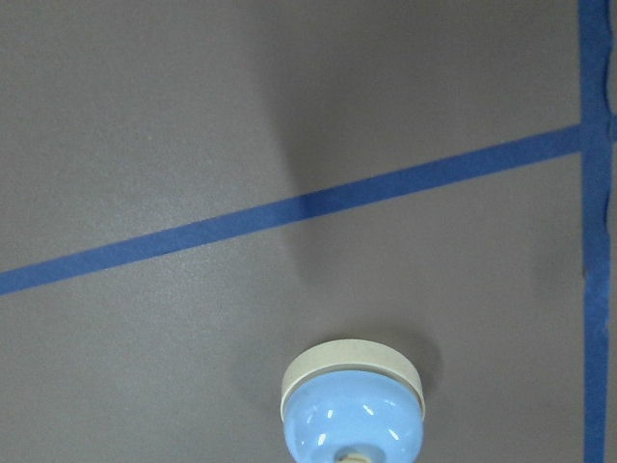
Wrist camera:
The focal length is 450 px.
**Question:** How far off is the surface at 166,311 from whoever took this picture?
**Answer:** It's about 189 mm away.

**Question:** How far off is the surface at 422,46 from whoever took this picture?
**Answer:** It's about 136 mm away.

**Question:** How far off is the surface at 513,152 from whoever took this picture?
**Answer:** It's about 152 mm away.

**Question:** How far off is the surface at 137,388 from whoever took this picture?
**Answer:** It's about 213 mm away.

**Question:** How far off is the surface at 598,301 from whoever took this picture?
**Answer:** It's about 180 mm away.

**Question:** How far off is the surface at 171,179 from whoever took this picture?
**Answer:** It's about 160 mm away.

